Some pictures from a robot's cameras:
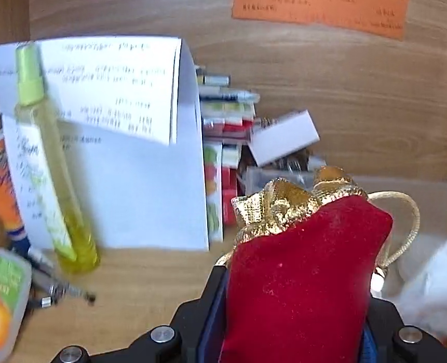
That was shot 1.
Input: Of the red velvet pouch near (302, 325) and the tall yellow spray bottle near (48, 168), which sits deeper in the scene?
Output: Of the pair the red velvet pouch near (302, 325) and the tall yellow spray bottle near (48, 168), the one farther out is the tall yellow spray bottle.
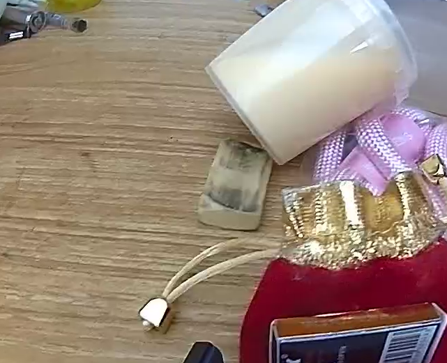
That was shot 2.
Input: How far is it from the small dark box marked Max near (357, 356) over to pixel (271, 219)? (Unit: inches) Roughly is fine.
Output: Taking depth into account, the small dark box marked Max near (357, 356) and pixel (271, 219) are 3 in apart.
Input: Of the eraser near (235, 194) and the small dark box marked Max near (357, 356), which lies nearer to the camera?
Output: Out of the eraser near (235, 194) and the small dark box marked Max near (357, 356), closest to the camera is the small dark box marked Max.
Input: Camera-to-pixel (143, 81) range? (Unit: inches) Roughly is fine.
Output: Along the camera's viewing axis, pixel (143, 81) is 9 in out.
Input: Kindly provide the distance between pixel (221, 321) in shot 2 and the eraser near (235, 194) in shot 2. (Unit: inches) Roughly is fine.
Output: Measured in 3D, the distance from pixel (221, 321) in shot 2 to the eraser near (235, 194) in shot 2 is 2 in.
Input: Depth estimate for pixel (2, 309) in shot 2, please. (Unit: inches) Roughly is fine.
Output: Pixel (2, 309) in shot 2 is at a depth of 5 in.
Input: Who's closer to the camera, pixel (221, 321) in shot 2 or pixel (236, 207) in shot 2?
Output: Between pixel (221, 321) in shot 2 and pixel (236, 207) in shot 2, the one more in the foreground is pixel (221, 321) in shot 2.
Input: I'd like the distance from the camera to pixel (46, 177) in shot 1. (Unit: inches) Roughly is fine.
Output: From where the picture was taken, pixel (46, 177) in shot 1 is about 9 in away.
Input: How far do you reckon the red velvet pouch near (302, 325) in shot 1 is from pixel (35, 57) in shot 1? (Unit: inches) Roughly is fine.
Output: Going straight from the red velvet pouch near (302, 325) in shot 1 to pixel (35, 57) in shot 1 covers 10 in.
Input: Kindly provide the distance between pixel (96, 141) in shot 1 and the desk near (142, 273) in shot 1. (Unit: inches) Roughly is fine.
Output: Straight-line distance, pixel (96, 141) in shot 1 to the desk near (142, 273) in shot 1: 5 in.
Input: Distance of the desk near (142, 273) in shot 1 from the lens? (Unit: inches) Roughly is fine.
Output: Looking through the camera, the desk near (142, 273) in shot 1 is about 12 in away.
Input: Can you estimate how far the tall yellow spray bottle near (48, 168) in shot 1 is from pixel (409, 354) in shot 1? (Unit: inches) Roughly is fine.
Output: The 3D distance between pixel (409, 354) in shot 1 and the tall yellow spray bottle near (48, 168) in shot 1 comes to 10 in.
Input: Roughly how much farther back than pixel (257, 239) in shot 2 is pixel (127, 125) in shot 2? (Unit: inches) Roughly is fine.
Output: With pixel (257, 239) in shot 2 set to zero depth, pixel (127, 125) in shot 2 sits at 2 in.
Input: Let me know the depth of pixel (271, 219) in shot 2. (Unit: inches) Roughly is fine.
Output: The picture puts pixel (271, 219) in shot 2 at a depth of 6 in.
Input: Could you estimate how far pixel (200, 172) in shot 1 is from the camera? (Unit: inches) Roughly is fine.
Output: The estimated depth of pixel (200, 172) in shot 1 from the camera is 11 in.
